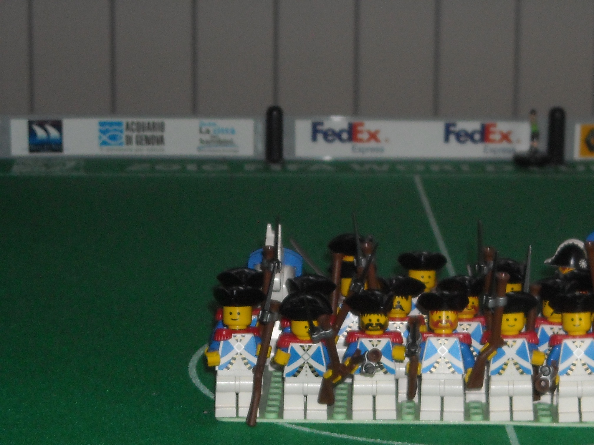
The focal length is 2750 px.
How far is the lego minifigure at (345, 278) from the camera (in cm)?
104.8
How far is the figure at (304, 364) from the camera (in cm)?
95.6
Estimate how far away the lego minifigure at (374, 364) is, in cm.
95.4
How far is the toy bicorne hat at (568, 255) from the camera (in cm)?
102.0
